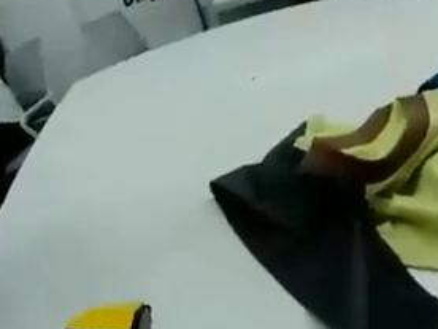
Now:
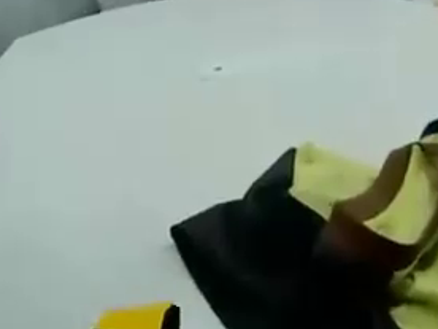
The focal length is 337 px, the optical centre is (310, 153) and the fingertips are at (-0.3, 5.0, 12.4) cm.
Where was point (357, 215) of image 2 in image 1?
[335, 145]
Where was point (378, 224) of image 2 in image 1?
[354, 151]
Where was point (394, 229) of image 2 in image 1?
[366, 153]
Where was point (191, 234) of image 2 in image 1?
[224, 187]
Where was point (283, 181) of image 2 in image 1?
[292, 141]
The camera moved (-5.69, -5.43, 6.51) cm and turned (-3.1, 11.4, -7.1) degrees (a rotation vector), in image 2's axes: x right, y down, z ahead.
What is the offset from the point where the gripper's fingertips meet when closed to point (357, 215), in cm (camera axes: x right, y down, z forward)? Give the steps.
In image 1: (335, 145)
Lens distortion: small
Corrected for the turn = (335, 145) rotated by (3.1, -11.4, 7.1) degrees = (270, 126)
Disparity in y = 126 - 215 = -89 px
Pixels from centre = 126 - 153 = -27 px
Depth = (focal length * move down - pixels from centre * move ahead) / disparity = (337 * (-5.43) - (-27) * 6.51) / (-89) = (-1829.91 - (-175.77)) / (-89) = -1654.14 / (-89) = 18.6 cm
Right of the camera = (x - centre x) * depth / focal length = (357 - 310) * 18.6 / 337 = 2.6 cm
Down from the camera = (y - centre y) * depth / focal length = (215 - 153) * 18.6 / 337 = 3.4 cm
From the fingertips = (right, down, depth) - fingertips = (2.6, 3.4, 18.6) - (-0.3, 5.0, 12.4) = (2.9, -1.6, 6.2) cm
If I closed now, would that point be between the fingertips? no
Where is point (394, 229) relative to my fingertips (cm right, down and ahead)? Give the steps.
In image 1: (366, 153)
Lens distortion: small
Corrected for the turn = (366, 153) rotated by (3.1, -11.4, 7.1) degrees = (299, 138)
Disparity in x = 299 - 394 = -95 px
Pixels from centre = 299 - 310 = -11 px
Depth = (focal length * move right - pixels from centre * move ahead) / disparity = (337 * (-5.69) - (-11) * 6.51) / (-95) = (-1917.53 - (-71.61)) / (-95) = -1845.92 / (-95) = 19.4 cm
Right of the camera: about 5.0 cm
Down from the camera: about 4.6 cm
From the fingertips = (right, down, depth) - fingertips = (5.0, 4.6, 19.4) - (-0.3, 5.0, 12.4) = (5.3, -0.4, 7.0) cm
If I closed now, would that point be between the fingertips? no
